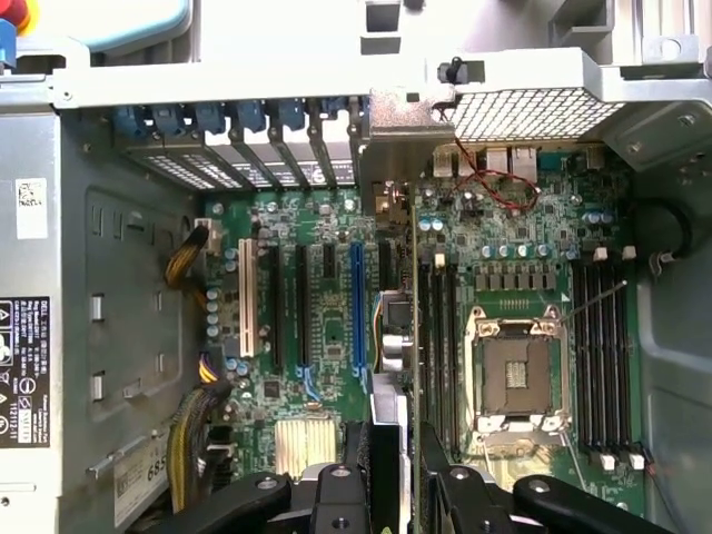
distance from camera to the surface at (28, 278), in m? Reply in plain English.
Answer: The distance between the lens and the surface at (28, 278) is 0.186 m.
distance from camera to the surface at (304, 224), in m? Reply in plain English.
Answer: The distance between the lens and the surface at (304, 224) is 0.334 m.
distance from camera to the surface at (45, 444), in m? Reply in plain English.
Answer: The distance between the lens and the surface at (45, 444) is 0.185 m.
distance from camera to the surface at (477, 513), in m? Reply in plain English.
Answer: The distance between the lens and the surface at (477, 513) is 0.080 m.
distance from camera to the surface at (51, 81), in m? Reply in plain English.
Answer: The distance between the lens and the surface at (51, 81) is 0.186 m.
